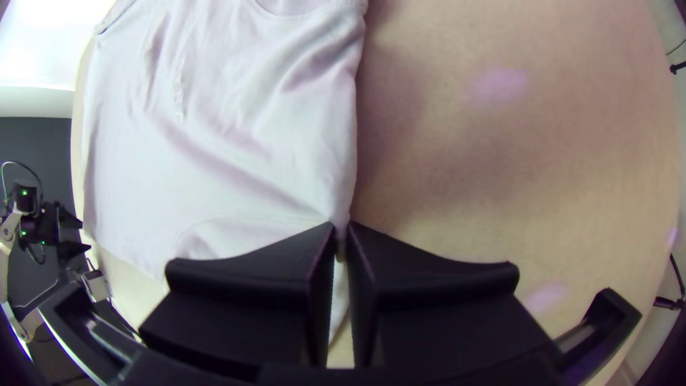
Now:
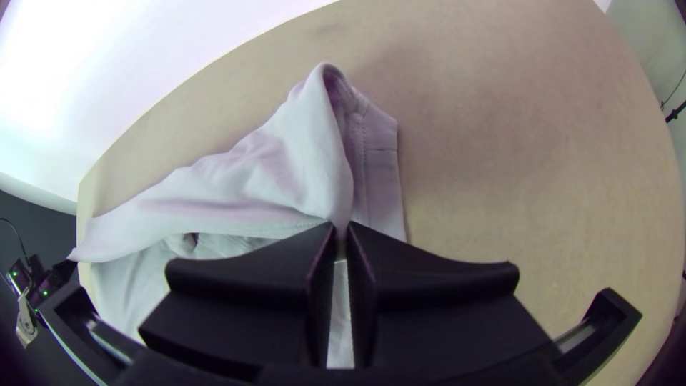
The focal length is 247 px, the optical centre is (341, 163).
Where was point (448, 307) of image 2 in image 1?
on the gripper
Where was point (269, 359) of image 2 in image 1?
on the gripper
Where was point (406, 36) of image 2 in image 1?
out of view
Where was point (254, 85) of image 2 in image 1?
out of view
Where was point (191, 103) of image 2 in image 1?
out of view
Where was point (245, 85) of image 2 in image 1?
out of view
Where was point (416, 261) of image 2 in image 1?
on the gripper
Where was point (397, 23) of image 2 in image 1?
out of view
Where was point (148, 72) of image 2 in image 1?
out of view
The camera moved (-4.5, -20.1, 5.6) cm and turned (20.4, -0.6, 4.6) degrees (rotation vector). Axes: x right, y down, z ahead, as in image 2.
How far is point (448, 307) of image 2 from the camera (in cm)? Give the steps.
Same point in image 1: it moves with the camera, so can't triangulate
Depth by eye ≈ 3.7 cm
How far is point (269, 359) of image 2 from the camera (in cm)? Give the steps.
Same point in image 1: it moves with the camera, so can't triangulate
Depth by eye ≈ 2.6 cm
